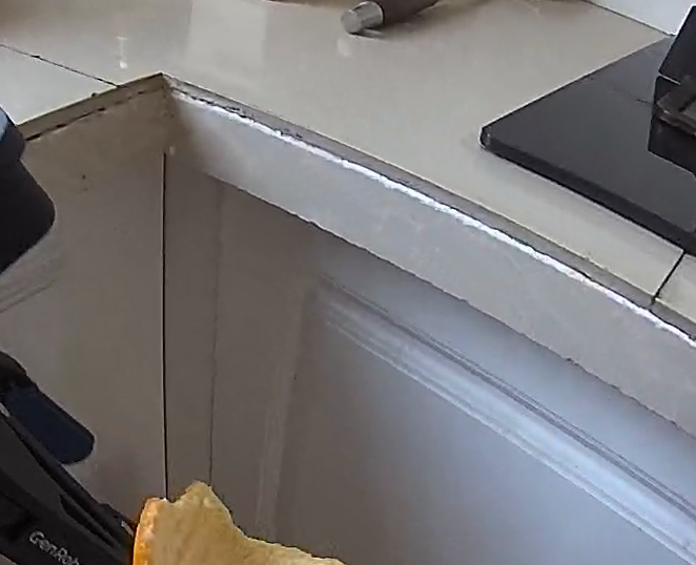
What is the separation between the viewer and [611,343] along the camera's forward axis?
0.34 meters

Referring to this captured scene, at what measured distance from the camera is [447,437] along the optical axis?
19.50 inches

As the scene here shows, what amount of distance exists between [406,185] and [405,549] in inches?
12.33

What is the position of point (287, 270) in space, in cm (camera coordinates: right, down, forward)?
(-4.0, -0.8, 52.7)

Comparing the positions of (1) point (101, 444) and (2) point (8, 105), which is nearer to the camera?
(2) point (8, 105)

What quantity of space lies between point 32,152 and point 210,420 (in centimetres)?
34.7

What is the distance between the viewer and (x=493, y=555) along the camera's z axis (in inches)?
20.10

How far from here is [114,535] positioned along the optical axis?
213mm

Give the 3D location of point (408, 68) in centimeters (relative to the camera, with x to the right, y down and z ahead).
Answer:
(4.1, -14.1, 50.3)

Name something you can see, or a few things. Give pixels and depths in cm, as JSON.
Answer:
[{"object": "countertop", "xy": [41, 26], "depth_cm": 50.4}]

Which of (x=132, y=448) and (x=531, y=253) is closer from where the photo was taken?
(x=531, y=253)

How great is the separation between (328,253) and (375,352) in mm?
70

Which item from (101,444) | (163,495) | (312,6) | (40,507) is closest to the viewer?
(40,507)

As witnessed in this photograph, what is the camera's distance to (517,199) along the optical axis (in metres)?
0.37

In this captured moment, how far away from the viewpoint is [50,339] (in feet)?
1.78

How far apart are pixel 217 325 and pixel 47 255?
0.15m

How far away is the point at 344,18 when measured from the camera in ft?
1.78

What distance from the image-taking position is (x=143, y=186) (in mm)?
553
